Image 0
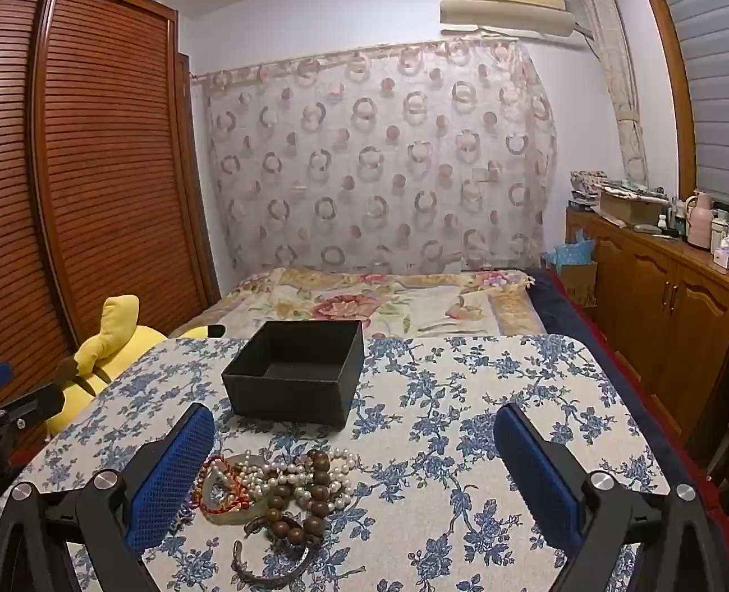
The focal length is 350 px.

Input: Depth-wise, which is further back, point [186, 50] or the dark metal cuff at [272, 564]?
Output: point [186, 50]
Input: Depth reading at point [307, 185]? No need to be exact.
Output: 2.2m
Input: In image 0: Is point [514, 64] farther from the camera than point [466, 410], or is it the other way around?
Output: point [514, 64]
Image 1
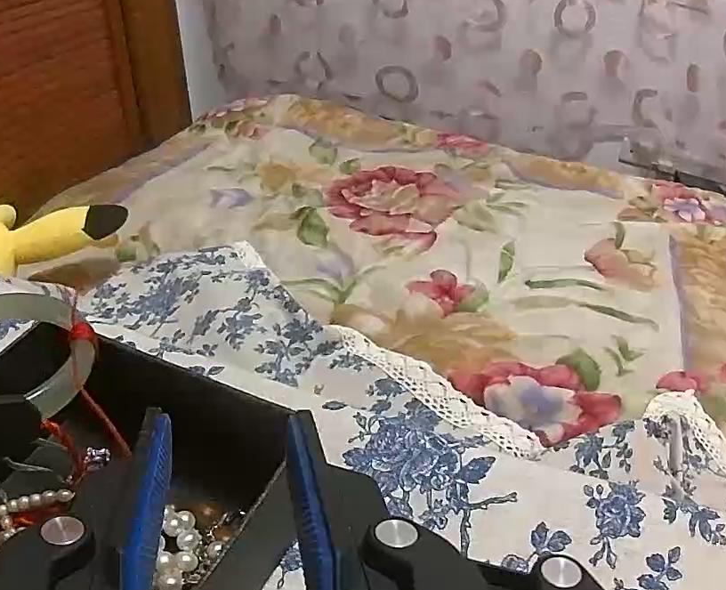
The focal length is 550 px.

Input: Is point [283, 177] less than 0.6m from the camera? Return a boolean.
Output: false
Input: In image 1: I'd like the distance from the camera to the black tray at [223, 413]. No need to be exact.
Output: 0.2m
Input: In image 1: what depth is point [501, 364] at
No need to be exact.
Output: 0.7m
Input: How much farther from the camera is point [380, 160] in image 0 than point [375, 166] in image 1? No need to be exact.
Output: 0.9m
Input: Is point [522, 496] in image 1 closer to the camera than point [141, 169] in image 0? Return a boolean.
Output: true
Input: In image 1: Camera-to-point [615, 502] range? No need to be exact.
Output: 0.2m
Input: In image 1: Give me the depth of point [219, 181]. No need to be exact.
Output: 1.0m
